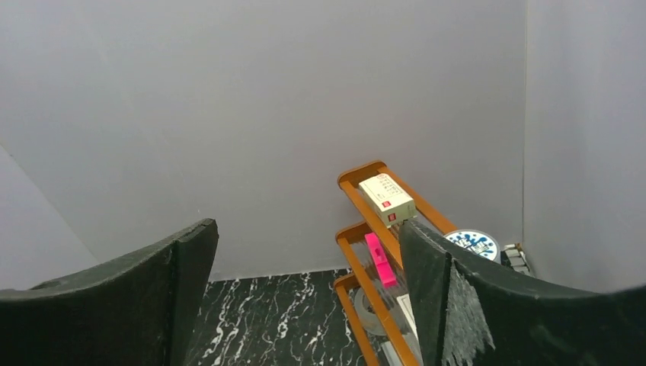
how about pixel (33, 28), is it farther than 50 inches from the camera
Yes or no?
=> No
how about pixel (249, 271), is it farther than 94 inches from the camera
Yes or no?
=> No
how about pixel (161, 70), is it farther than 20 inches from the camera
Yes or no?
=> Yes
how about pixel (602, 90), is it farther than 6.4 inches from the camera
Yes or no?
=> Yes
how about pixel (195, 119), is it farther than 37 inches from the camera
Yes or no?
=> No
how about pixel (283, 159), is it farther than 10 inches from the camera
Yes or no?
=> Yes
